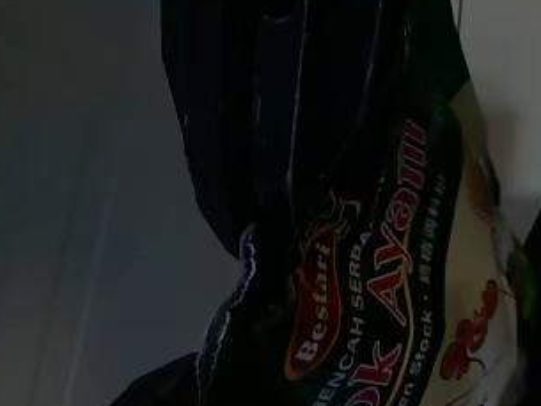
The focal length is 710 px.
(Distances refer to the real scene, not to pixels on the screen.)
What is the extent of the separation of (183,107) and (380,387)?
0.067 meters

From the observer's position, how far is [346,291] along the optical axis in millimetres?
113

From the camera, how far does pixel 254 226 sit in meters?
0.089

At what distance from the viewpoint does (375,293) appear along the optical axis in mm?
119

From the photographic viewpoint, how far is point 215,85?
8.3 centimetres

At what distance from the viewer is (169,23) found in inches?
3.30

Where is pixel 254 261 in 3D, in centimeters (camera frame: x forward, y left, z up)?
(8.9, 0.2, -0.7)

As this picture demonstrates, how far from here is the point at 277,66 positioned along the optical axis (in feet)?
0.276

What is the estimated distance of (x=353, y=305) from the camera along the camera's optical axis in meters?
0.115

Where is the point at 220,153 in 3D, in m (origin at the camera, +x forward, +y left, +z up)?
(0.085, 0.006, 0.006)

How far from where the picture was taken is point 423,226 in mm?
131

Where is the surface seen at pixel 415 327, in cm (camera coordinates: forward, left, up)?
(13.1, -2.8, -2.3)

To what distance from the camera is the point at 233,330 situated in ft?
0.300
